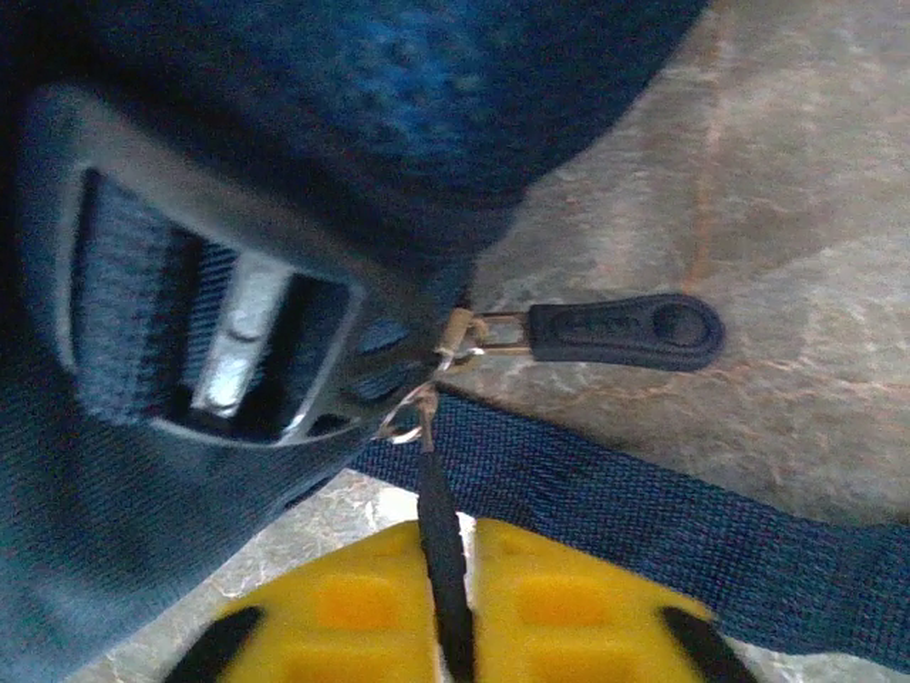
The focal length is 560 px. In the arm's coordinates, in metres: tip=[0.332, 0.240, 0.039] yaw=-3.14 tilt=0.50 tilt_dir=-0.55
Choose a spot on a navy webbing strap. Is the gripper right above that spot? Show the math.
Navy webbing strap: at (640, 520)
Where the gripper would land: (504, 495)
Gap right in the picture ≈ 0.026 m
Gap up in the picture ≈ 0.001 m
Picture right, in the arm's axes = (cos(yaw), sin(yaw)) = (cos(-3.14), sin(-3.14)) = (-1.000, -0.002)
Picture up, in the arm's axes = (-sin(yaw), cos(yaw)) = (0.002, -1.000)
Move = gap right · picture right + gap up · picture up = 0.026 · (-1.000, -0.002) + 0.001 · (0.002, -1.000) = (-0.026, -0.001) m
New position = tip + move = (0.332, 0.240) + (-0.026, -0.001) = (0.306, 0.239) m
Length of the move = √((-0.026)² + (-0.001)²) = 0.026 m
Lined up (within 0.02 m)? 0.026 ≥ 0.02, so no
